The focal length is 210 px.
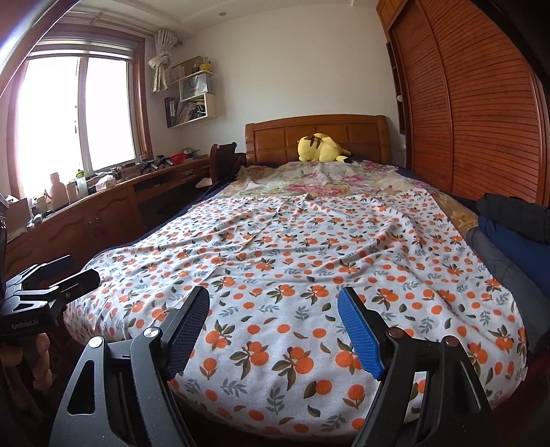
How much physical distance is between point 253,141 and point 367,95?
1213 millimetres

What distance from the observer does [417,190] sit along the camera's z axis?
0.770 meters

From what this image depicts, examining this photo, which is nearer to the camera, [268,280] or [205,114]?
[268,280]

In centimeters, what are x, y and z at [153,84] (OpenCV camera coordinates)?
(-123.0, -147.3, 151.8)

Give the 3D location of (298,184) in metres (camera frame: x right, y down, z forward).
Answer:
(0.136, -0.282, 1.260)

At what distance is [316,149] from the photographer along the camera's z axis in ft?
5.415

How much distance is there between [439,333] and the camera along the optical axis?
21.3cm

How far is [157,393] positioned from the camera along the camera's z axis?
0.046 meters

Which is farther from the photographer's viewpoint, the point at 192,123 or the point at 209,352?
the point at 192,123

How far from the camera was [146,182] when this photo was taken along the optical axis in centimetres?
136.9

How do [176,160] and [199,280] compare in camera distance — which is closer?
[199,280]

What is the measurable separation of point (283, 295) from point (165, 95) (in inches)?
95.99

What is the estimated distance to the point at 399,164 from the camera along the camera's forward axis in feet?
5.705

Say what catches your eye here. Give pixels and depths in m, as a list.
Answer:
- long wooden desk [103, 210]: 0.960 m

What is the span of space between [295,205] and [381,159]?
52.15 inches

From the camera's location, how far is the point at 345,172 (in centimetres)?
141.8

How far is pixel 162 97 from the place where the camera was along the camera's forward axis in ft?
5.685

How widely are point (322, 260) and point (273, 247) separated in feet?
0.477
